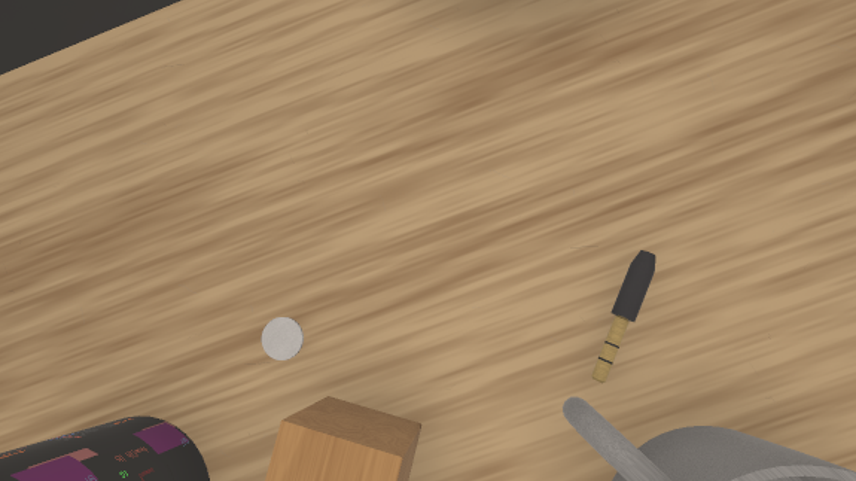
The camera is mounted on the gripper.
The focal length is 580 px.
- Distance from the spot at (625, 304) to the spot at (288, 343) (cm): 16
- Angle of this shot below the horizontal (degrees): 81
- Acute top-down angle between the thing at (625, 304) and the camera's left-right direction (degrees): 66
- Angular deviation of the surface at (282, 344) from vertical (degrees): 90
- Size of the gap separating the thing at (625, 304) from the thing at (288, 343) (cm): 13
